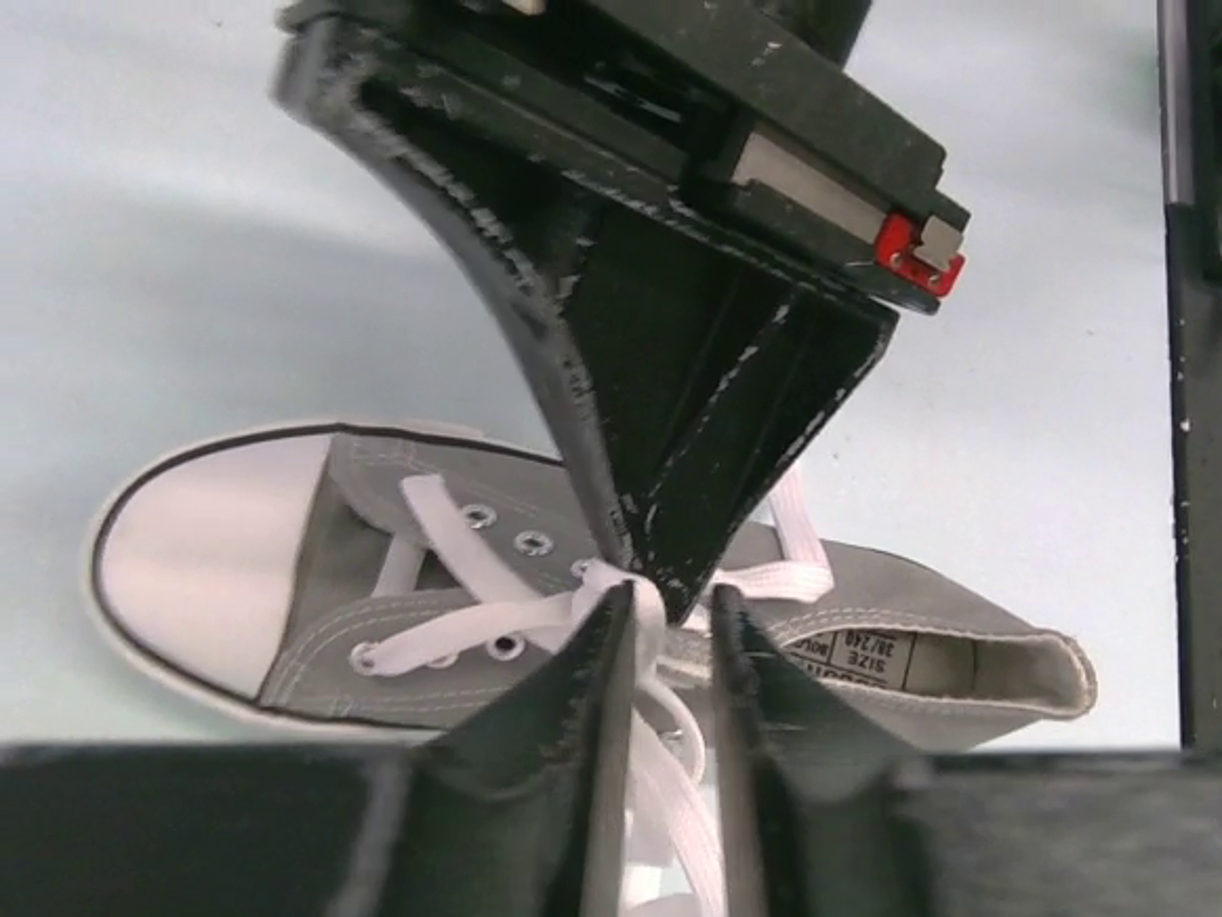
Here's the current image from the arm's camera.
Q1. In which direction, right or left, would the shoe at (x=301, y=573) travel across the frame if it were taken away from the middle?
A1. left

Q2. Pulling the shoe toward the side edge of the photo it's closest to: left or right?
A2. left

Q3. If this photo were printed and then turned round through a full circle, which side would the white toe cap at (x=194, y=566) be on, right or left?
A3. left

